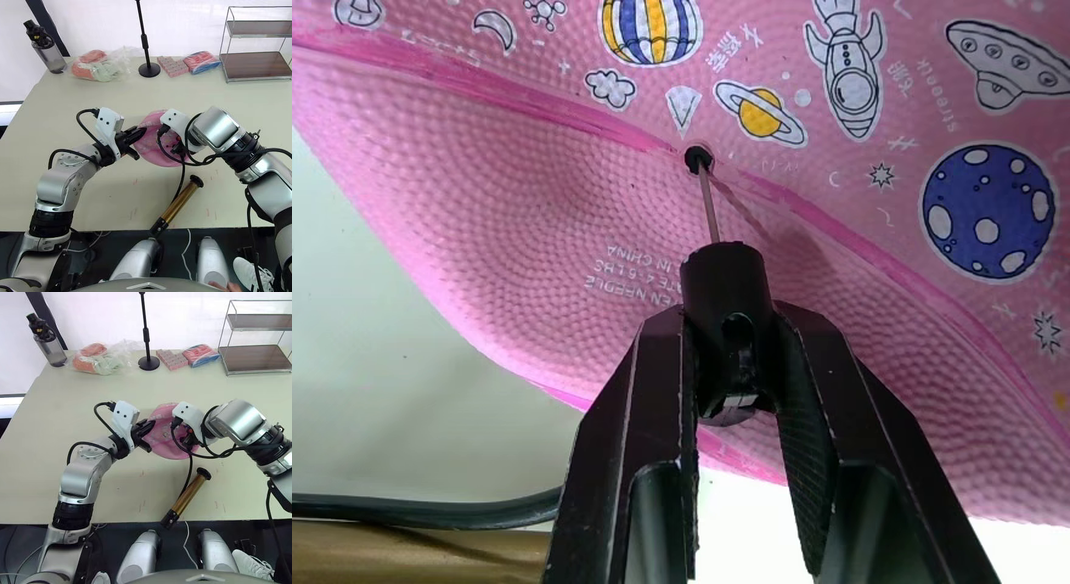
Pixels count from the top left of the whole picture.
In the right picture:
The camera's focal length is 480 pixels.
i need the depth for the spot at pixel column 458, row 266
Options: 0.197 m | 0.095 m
0.095 m

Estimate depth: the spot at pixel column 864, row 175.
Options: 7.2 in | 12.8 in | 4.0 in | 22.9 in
4.0 in

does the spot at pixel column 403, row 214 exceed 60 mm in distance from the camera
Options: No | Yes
Yes

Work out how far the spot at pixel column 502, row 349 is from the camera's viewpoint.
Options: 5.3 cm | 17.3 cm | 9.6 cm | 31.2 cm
9.6 cm

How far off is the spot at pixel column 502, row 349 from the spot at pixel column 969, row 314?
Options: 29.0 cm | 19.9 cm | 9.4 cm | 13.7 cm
9.4 cm

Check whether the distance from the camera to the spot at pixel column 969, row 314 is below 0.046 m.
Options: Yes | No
No

